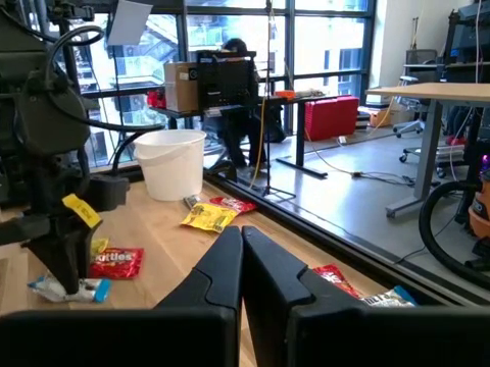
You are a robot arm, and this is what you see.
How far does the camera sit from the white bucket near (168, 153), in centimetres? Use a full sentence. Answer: The white bucket near (168, 153) is at a depth of 60.0 centimetres.
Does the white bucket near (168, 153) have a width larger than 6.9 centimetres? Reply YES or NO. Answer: YES
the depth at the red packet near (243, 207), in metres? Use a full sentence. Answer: Measured from the camera, the red packet near (243, 207) is 0.575 metres away.
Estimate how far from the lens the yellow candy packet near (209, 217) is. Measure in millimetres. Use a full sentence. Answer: The camera sees the yellow candy packet near (209, 217) at a depth of 542 millimetres.
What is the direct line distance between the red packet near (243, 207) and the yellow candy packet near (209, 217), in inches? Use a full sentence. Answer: A straight line from the red packet near (243, 207) to the yellow candy packet near (209, 217) would be 2.7 inches long.
